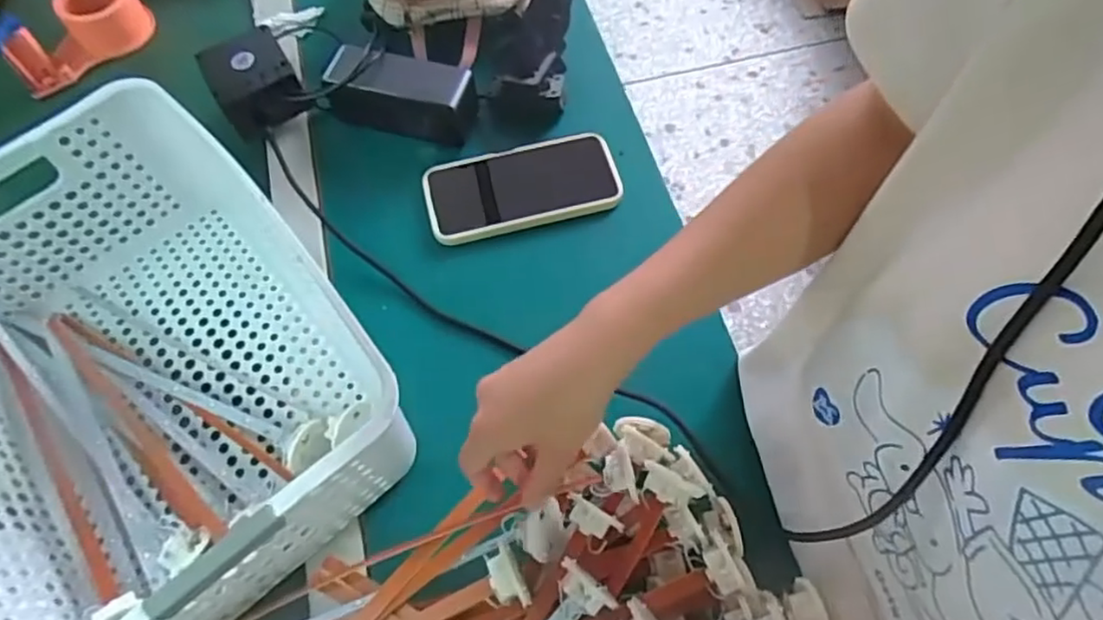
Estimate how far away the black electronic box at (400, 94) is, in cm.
59.5
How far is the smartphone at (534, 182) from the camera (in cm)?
57.6
